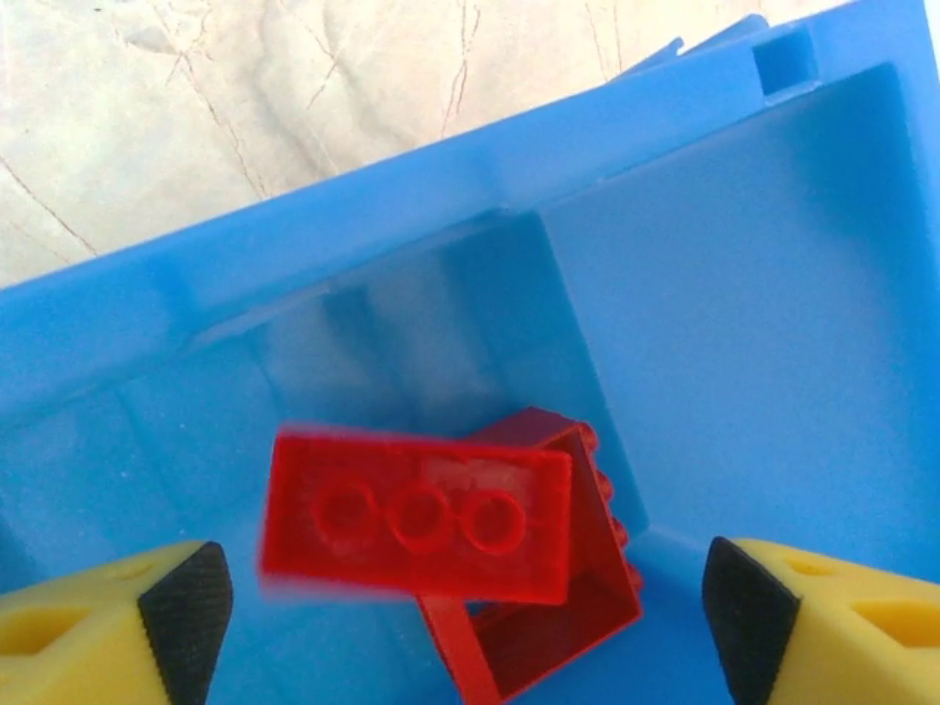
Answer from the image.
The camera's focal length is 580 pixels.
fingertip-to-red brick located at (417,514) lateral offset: 1.0 centimeters to the left
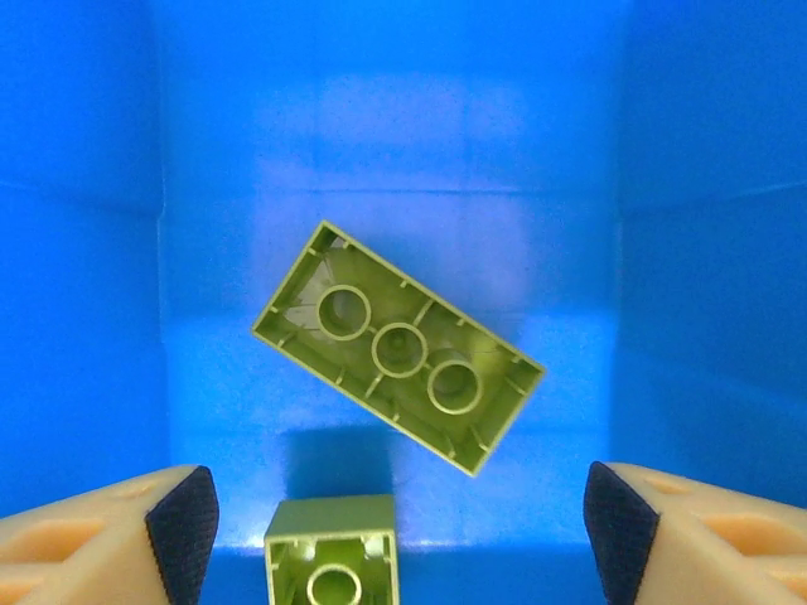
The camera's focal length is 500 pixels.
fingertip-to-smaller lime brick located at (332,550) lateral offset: 1.7 centimeters to the left
